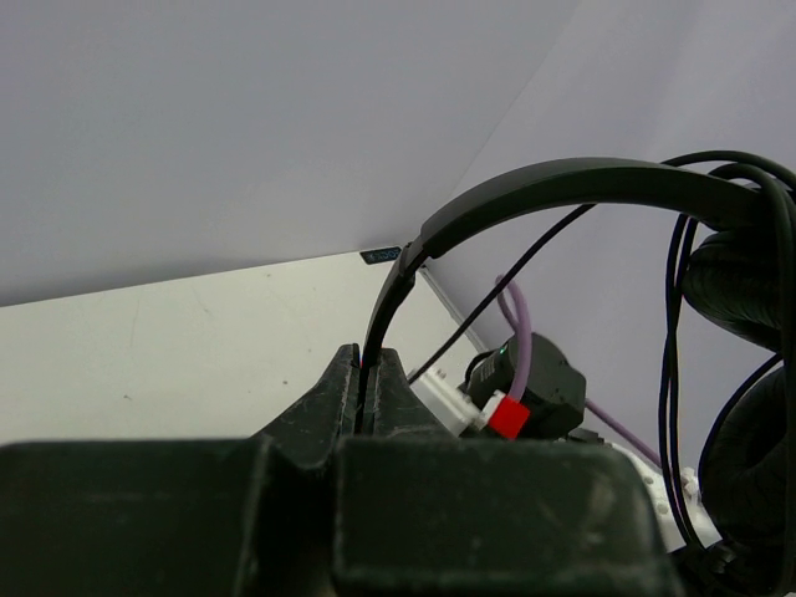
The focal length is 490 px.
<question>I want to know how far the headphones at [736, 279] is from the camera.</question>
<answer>12.1 cm</answer>
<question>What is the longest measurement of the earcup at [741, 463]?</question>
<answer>4.4 cm</answer>
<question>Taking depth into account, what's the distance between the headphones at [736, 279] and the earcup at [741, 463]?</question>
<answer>6.2 cm</answer>
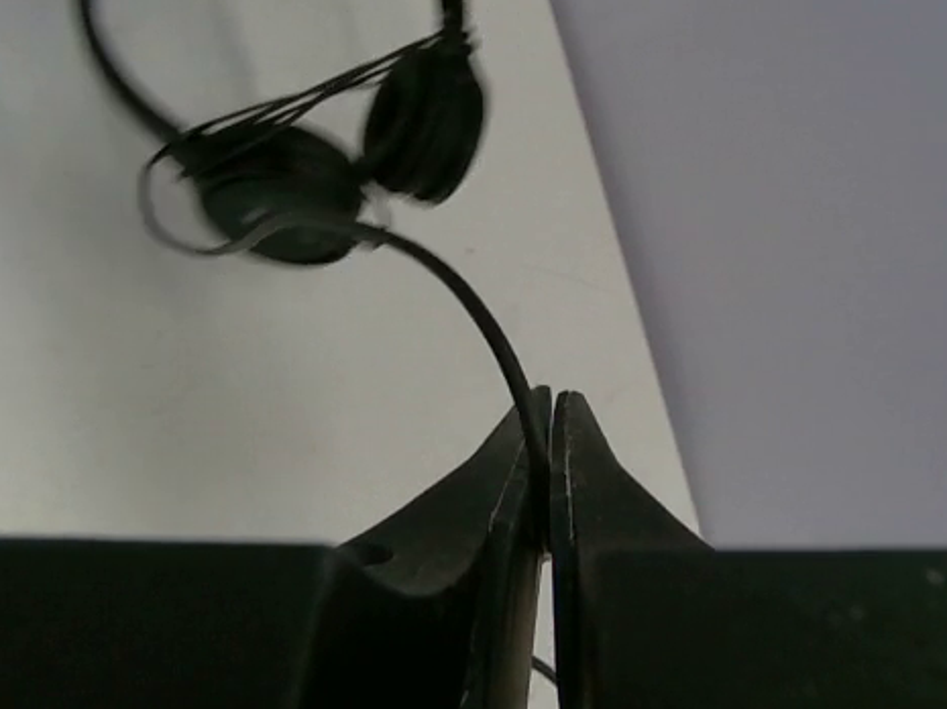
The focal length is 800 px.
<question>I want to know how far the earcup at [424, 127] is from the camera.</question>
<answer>34.6 cm</answer>
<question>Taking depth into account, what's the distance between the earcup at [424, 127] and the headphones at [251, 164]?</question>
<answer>7.3 cm</answer>
